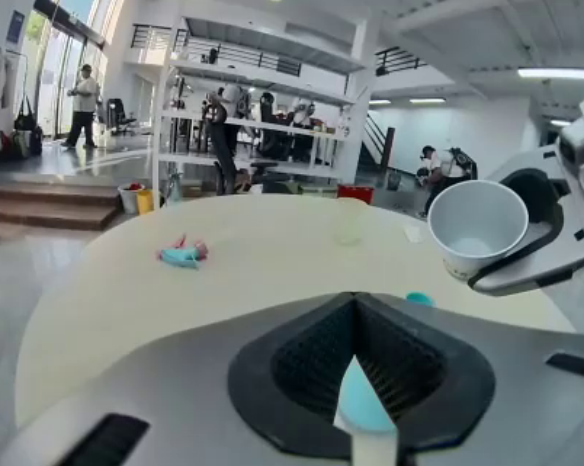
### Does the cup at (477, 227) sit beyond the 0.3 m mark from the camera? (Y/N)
N

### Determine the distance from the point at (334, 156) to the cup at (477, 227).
about 2.7 m

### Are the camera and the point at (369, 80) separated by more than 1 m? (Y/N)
Y

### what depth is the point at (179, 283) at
about 0.4 m

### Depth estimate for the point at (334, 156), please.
about 2.7 m

